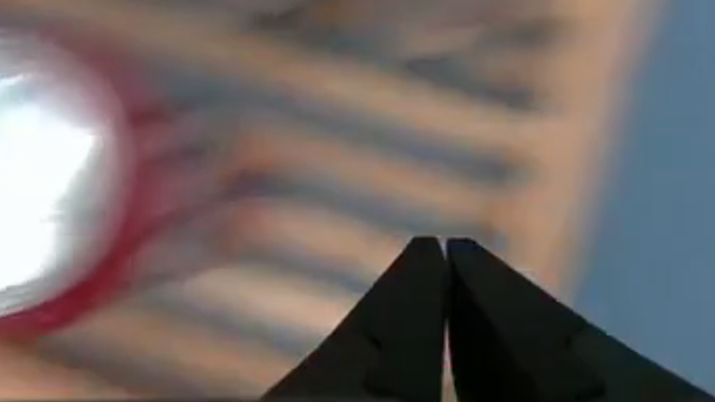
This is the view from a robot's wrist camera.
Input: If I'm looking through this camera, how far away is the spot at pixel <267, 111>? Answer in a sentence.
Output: By my estimate, the spot at pixel <267, 111> is 259mm from the camera.
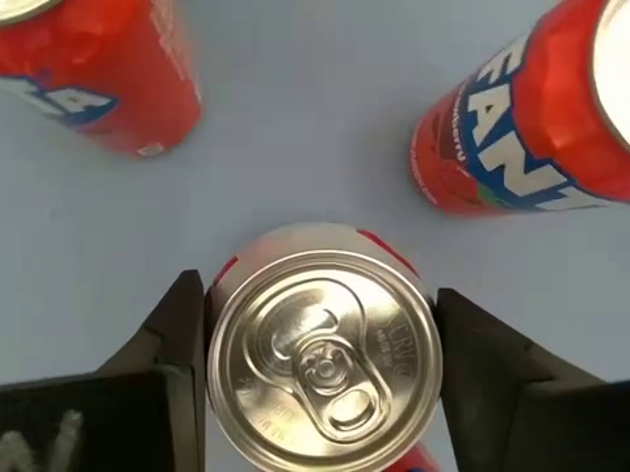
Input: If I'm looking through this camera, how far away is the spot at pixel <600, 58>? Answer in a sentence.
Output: By my estimate, the spot at pixel <600, 58> is 95mm from the camera.
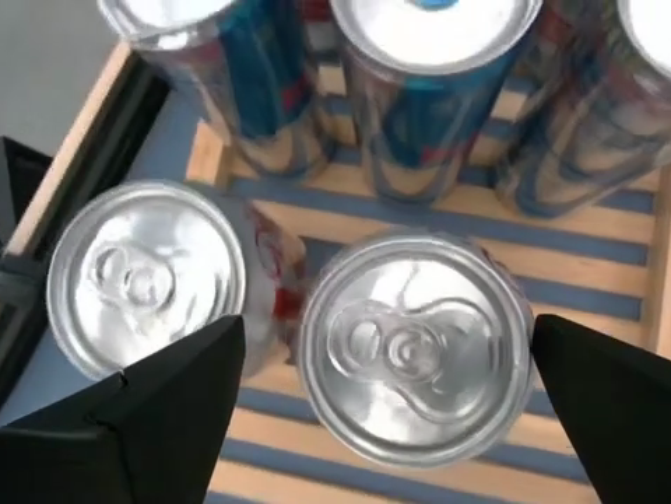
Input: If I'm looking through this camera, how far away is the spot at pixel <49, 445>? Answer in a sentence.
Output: By my estimate, the spot at pixel <49, 445> is 48mm from the camera.
